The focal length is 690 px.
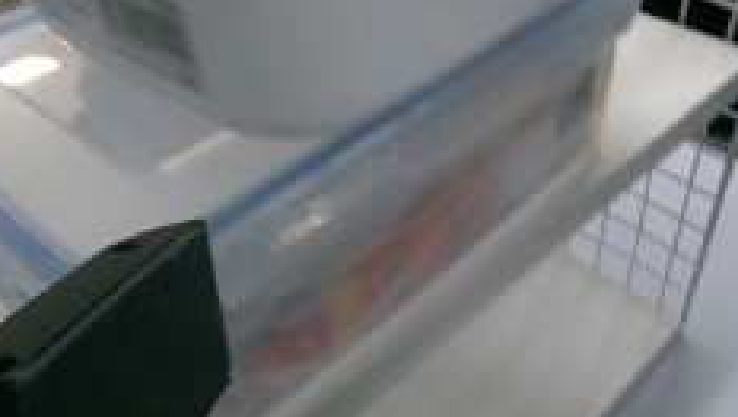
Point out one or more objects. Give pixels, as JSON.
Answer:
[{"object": "clear box", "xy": [338, 224]}]

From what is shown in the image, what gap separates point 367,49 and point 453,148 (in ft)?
0.115

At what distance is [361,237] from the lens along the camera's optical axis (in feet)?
0.530

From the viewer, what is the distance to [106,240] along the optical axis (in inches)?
4.99

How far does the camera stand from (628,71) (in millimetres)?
287

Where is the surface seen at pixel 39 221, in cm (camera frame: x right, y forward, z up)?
(-6.0, 14.1, -0.3)

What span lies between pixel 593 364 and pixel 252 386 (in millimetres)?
285

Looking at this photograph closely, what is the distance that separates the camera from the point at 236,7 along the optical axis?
135 mm

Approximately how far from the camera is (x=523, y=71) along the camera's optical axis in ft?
0.591

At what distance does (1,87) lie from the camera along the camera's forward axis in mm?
180

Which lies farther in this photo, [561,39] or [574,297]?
[574,297]

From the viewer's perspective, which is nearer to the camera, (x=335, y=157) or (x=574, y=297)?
(x=335, y=157)

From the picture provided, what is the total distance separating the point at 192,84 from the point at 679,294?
39.0 cm

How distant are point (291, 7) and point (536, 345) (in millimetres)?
322

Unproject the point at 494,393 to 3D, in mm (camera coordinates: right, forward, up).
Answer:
(73, 389, -107)

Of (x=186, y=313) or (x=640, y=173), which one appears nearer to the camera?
(x=186, y=313)

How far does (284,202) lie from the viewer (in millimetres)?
141

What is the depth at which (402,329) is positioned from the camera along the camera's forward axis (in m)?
0.195
